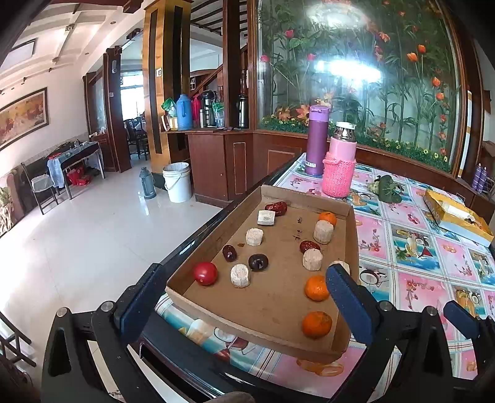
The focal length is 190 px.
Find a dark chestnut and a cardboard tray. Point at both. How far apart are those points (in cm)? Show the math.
Dark chestnut: pixel (258, 260), depth: about 24.9 cm
Cardboard tray: pixel (265, 312), depth: about 20.1 cm
Gap across the image: about 5.3 cm
Depth gap = 24.9 - 20.1 = 4.8 cm
Distance = sqrt(gap across the image^2 + depth gap^2) = sqrt(5.3^2 + 4.8^2) = 7.2 cm
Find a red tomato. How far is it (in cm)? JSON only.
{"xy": [205, 270], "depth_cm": 22.8}
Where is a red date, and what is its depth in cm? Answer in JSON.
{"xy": [279, 207], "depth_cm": 36.2}
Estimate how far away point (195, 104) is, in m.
1.716
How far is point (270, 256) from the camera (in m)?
0.279
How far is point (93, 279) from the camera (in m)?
1.019
